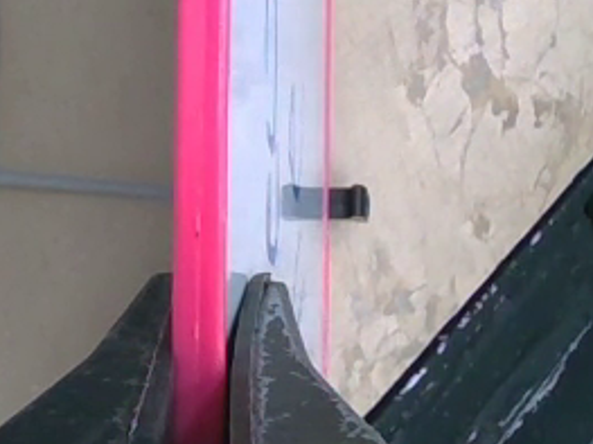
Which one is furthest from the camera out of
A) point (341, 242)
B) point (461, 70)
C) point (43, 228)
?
point (461, 70)

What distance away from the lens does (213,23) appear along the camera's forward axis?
0.355 feet

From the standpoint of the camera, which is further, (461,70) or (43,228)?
(461,70)

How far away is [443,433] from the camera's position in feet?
1.544

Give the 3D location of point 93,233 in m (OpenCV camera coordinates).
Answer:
(-0.076, 0.004, 0.359)

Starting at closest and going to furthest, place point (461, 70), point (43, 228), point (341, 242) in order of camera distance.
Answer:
point (43, 228) < point (341, 242) < point (461, 70)

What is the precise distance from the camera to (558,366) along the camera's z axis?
52.5 cm

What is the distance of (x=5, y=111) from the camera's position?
1.106 feet

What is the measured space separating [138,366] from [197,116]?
29 mm

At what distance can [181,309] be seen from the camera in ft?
0.356

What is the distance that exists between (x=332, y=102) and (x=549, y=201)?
16.2cm

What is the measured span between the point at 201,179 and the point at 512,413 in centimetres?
42.3

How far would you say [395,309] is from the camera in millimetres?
459

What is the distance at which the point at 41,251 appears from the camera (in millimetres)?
346

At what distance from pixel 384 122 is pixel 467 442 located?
0.160m

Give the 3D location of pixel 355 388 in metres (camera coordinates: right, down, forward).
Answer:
(0.026, 0.074, 0.442)

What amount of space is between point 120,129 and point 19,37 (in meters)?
0.052

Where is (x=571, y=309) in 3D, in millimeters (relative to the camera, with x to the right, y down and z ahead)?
(148, 47, 534)

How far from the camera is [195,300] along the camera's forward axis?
10.7cm

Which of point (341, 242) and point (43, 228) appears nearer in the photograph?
point (43, 228)

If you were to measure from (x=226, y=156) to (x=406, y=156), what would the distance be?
14.23 inches

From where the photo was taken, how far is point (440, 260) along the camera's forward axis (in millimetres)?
477
